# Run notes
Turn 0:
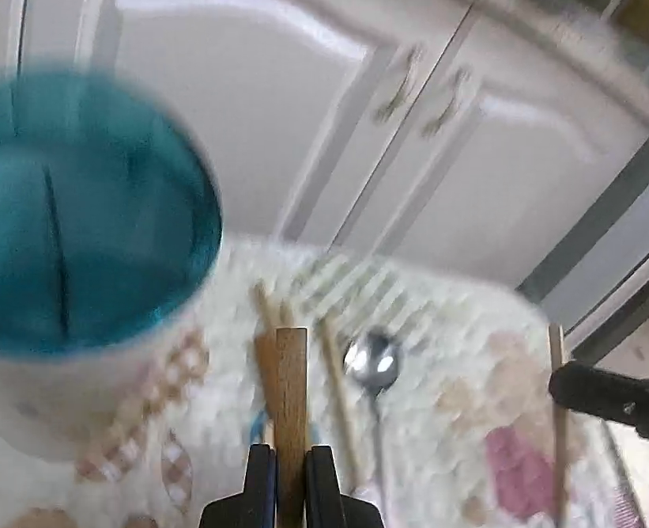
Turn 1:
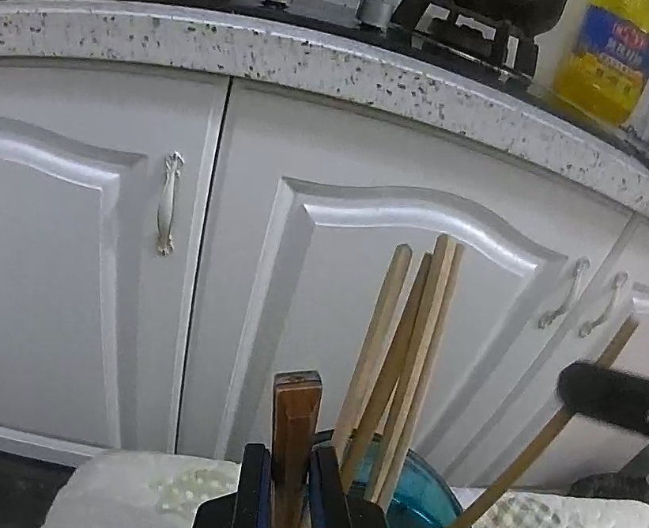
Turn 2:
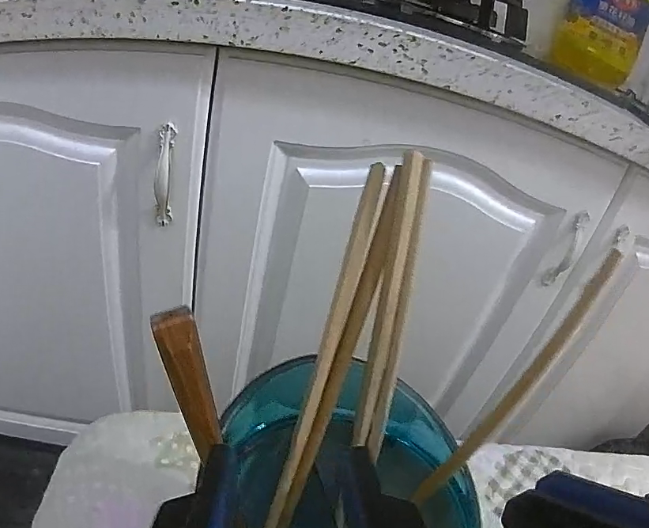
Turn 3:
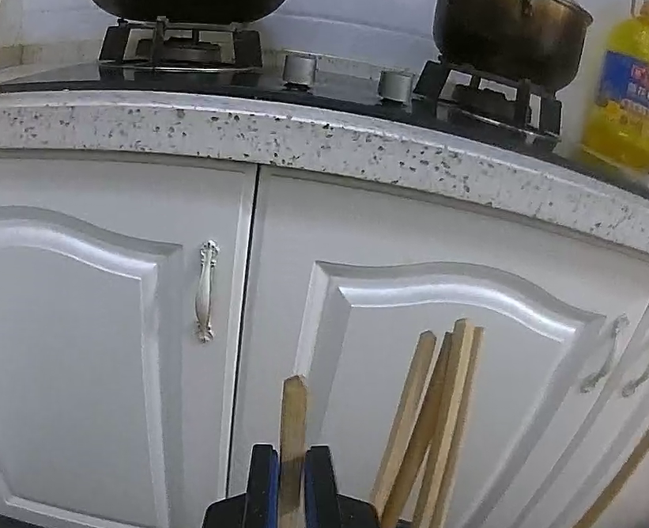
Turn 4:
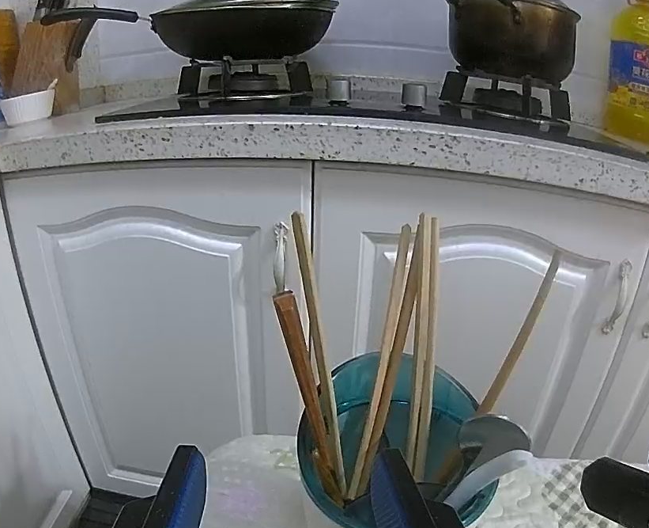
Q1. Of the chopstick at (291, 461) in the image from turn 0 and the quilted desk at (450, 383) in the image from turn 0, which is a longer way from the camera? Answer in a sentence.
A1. The quilted desk lies farther out.

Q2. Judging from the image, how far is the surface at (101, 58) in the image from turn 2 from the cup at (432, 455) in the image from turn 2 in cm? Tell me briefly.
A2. About 39.7 cm apart.

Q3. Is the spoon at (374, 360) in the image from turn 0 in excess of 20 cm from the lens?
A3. Yes

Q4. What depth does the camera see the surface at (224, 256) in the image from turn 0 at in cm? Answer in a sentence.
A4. I'd say 33.7 cm.

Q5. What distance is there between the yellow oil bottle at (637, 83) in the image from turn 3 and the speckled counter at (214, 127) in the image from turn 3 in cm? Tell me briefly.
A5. Around 80.6 cm.

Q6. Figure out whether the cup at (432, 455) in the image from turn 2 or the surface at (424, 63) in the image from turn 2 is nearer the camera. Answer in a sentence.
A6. The cup at (432, 455) in the image from turn 2 is closer.

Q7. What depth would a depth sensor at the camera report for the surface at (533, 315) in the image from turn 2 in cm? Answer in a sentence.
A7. Its depth is about 59.5 cm.

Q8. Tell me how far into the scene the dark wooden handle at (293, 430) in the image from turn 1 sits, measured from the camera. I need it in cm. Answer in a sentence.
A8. The dark wooden handle at (293, 430) in the image from turn 1 sits about 10.5 cm away.

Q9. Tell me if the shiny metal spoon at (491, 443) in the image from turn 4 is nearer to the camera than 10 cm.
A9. No

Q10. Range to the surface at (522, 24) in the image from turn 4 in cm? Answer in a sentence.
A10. I'd say 63.3 cm.

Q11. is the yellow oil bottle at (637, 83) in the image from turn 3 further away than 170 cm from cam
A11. No

